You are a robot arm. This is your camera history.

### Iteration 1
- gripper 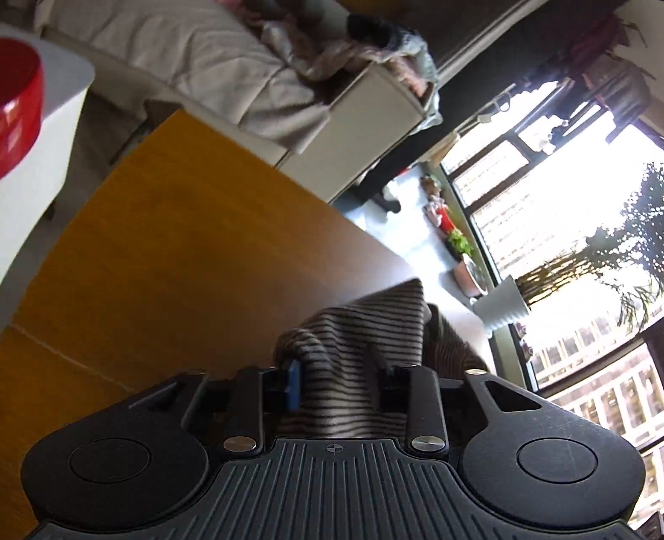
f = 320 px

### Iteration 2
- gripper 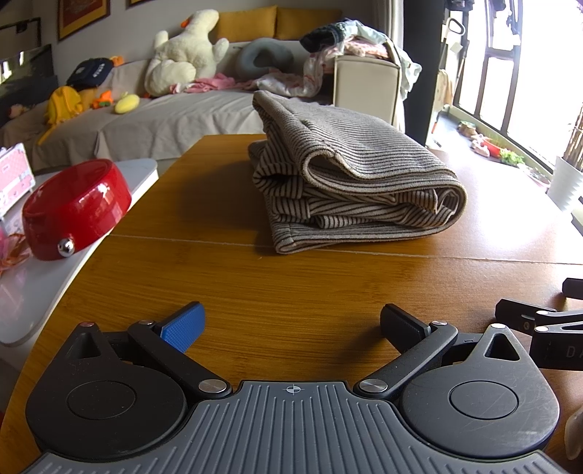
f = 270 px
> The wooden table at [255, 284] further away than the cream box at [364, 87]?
nope
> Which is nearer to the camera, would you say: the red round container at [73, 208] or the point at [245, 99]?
the red round container at [73, 208]
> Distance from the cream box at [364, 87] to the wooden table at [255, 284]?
about 36.3 inches
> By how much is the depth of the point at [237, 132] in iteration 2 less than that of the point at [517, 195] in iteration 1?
63.9 inches
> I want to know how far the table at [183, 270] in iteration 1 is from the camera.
about 7.4 inches
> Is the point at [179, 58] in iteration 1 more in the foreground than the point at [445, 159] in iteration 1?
yep
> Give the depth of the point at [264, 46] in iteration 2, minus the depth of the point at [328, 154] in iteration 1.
10.0 inches
